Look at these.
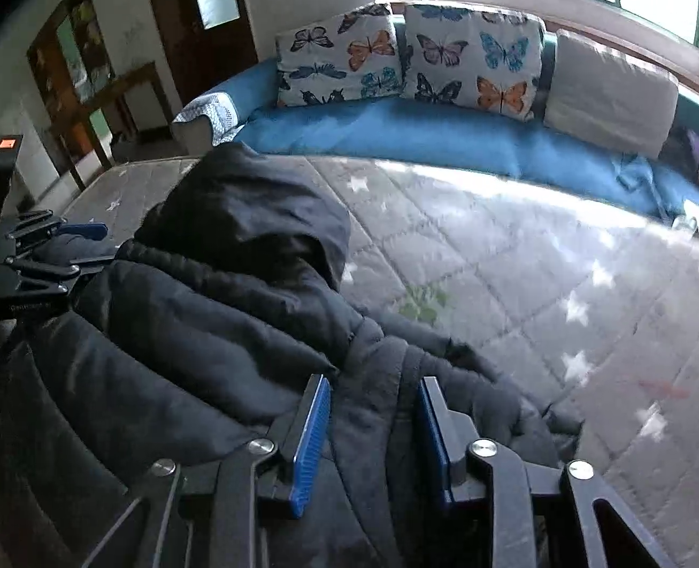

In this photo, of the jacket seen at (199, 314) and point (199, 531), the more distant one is the jacket seen at (199, 314).
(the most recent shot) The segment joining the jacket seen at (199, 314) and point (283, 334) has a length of 4.2 centimetres.
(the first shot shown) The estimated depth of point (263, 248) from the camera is 16.0 centimetres.
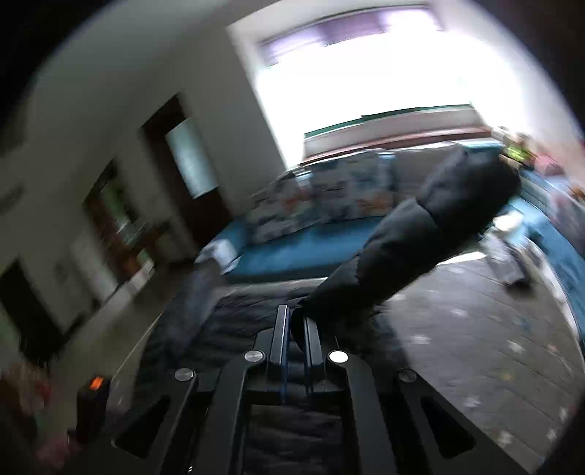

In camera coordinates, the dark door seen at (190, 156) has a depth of 202.4 centimetres.
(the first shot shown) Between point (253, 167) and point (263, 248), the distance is 5.9 centimetres.
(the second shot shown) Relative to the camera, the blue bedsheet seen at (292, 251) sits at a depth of 138.9 centimetres.
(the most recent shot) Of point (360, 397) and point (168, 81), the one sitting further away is point (168, 81).
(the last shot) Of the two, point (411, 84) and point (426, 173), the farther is point (411, 84).
